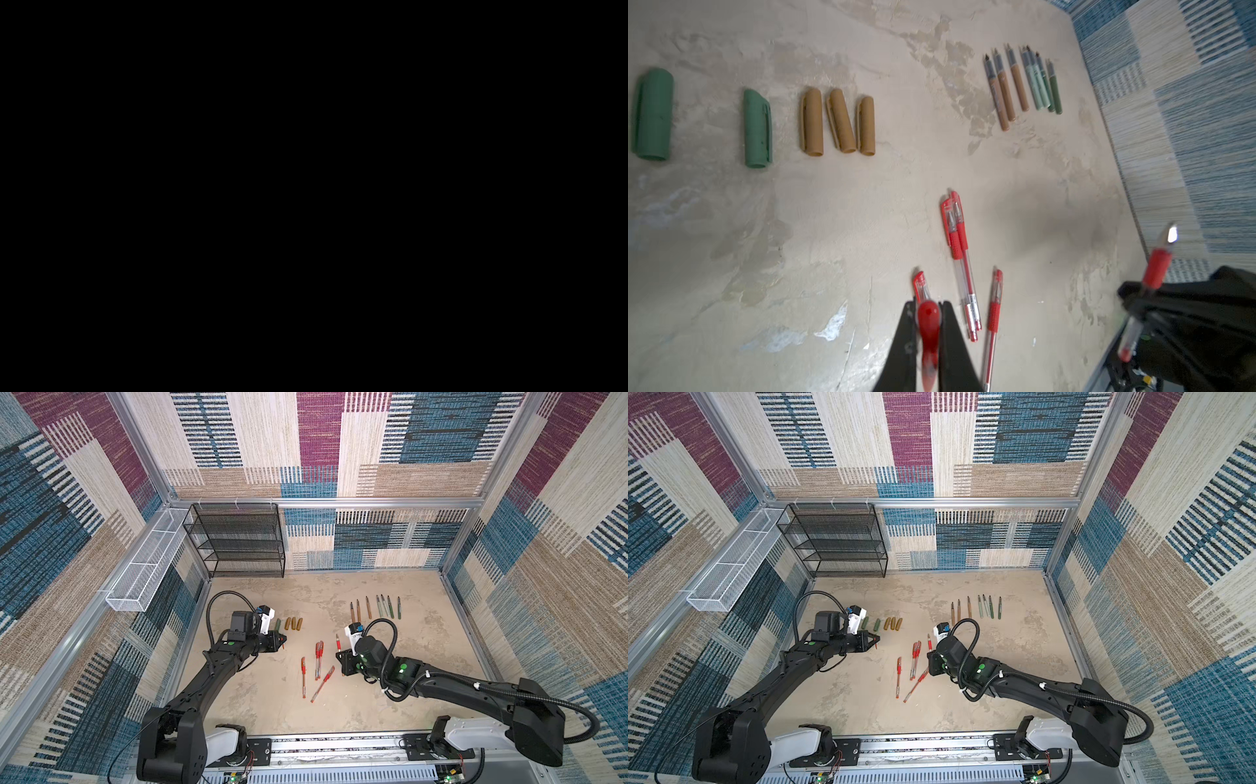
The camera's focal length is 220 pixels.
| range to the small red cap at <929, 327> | 7.7 centimetres. |
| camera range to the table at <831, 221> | 19.6 centimetres. |
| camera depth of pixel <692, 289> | 14.4 centimetres. |
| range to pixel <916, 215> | 24.3 centimetres. |
